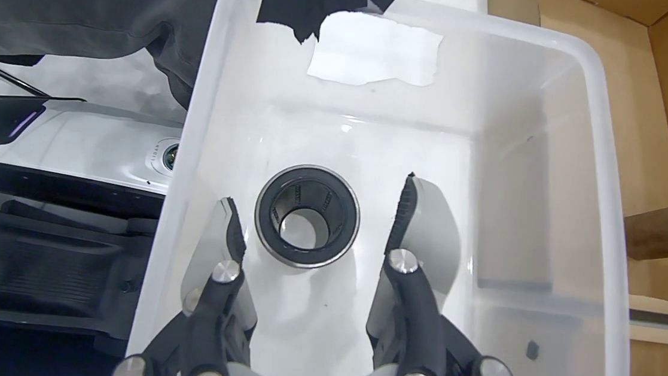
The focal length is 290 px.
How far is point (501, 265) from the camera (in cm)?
18.5
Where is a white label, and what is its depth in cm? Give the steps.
Location: (378, 52)
Edge pixels: (319, 41), (436, 63)
Apparent size = sqrt((436 - 319)^2 + (63 - 41)^2) = 119 px
Physical size ≈ 7.0 cm
Distance = focal length * physical size / apparent size = 290 * 7.0 / 119 = 17.1 cm
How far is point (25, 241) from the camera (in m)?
0.438
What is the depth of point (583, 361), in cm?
11.7
